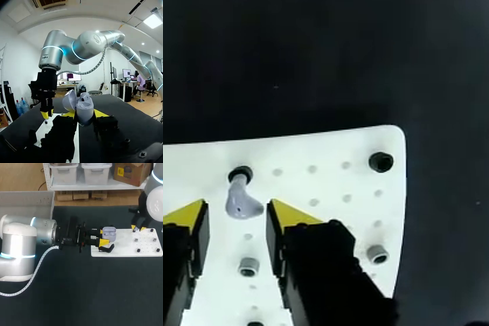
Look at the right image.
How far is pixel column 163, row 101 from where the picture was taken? 12.7 cm
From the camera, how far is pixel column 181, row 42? 12.3 cm
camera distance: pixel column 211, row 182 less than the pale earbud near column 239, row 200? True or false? False
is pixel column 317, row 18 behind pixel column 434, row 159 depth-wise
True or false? False
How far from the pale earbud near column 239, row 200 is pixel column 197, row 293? 9.9 cm
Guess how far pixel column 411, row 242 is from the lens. 16.4 cm
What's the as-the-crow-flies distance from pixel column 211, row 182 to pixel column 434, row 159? 14.2 cm
